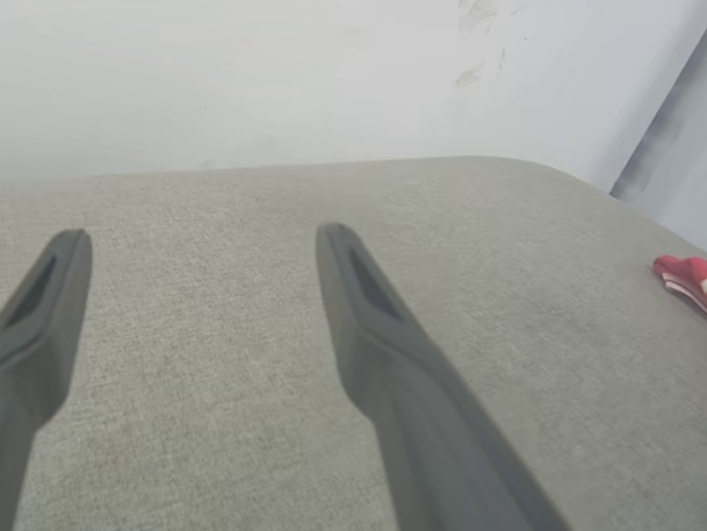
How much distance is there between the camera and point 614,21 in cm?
86.7

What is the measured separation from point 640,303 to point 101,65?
1.506 ft

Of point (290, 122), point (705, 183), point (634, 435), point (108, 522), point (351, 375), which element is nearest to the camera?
point (351, 375)

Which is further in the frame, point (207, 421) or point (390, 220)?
point (390, 220)

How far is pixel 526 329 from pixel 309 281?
120 millimetres

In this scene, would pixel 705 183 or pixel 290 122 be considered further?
pixel 705 183

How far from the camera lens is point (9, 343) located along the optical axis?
69 mm

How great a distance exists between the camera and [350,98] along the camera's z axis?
67.0 cm

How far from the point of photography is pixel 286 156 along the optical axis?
2.180 feet

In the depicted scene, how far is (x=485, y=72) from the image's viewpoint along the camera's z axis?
77.8 centimetres

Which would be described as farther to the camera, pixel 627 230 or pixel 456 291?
pixel 627 230

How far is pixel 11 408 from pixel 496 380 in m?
0.254

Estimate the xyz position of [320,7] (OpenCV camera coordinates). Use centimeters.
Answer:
(-3.1, -27.0, 57.7)

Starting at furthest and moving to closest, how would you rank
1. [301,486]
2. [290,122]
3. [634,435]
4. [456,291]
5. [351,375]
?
[290,122] > [456,291] > [634,435] > [301,486] > [351,375]

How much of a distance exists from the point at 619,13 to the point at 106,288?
86.2 cm

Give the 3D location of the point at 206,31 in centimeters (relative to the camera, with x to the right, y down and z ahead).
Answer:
(-13.9, -22.6, 51.6)

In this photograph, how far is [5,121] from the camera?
1.479 feet

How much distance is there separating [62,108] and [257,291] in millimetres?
325

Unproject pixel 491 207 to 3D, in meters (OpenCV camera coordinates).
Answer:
(0.104, -0.047, 0.467)

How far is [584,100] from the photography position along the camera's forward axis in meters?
0.942

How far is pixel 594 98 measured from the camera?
37.51 inches

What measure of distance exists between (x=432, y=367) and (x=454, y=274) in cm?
28.9

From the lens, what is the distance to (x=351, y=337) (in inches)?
3.41
